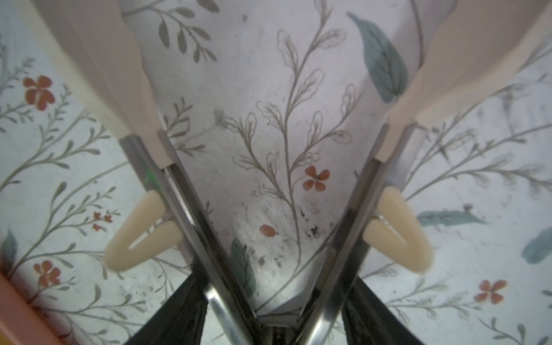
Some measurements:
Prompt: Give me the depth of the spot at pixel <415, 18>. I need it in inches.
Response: Around 2.8 in.

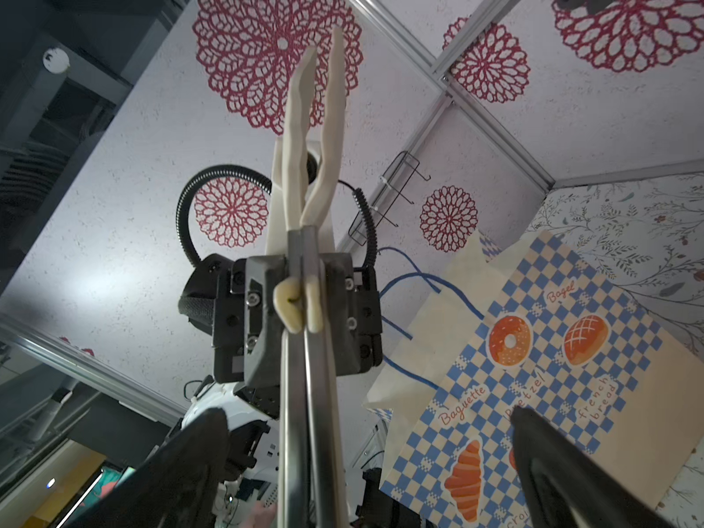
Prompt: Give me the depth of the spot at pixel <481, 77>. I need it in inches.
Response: Around 25.6 in.

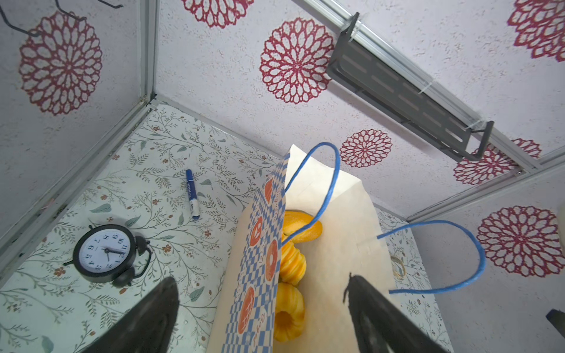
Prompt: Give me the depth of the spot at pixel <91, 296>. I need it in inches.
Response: Around 13.1 in.

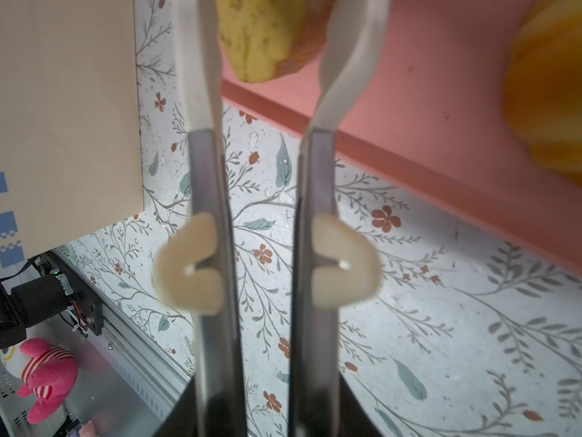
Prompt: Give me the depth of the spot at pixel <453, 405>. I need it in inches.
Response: Around 5.8 in.

